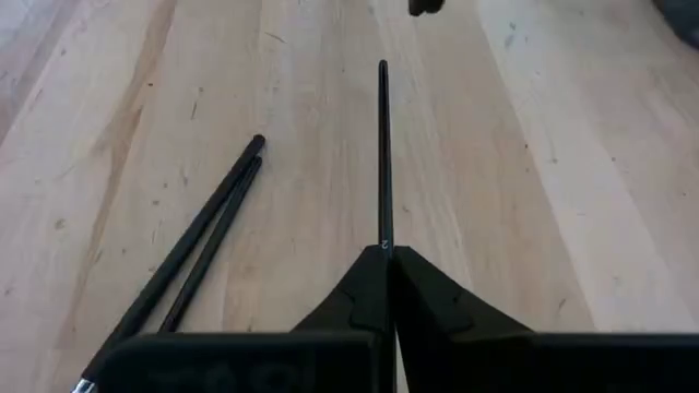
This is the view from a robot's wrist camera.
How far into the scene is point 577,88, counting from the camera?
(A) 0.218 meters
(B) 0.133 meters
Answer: (A) 0.218 meters
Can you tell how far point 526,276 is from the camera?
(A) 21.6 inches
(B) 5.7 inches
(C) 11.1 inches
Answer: (B) 5.7 inches
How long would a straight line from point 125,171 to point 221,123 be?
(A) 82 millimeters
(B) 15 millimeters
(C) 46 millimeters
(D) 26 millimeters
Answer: (C) 46 millimeters
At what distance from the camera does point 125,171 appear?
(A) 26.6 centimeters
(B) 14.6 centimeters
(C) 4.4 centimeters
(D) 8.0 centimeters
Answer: (B) 14.6 centimeters
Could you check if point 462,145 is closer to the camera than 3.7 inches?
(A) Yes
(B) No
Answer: (B) No
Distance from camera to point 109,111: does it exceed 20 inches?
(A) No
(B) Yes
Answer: (A) No
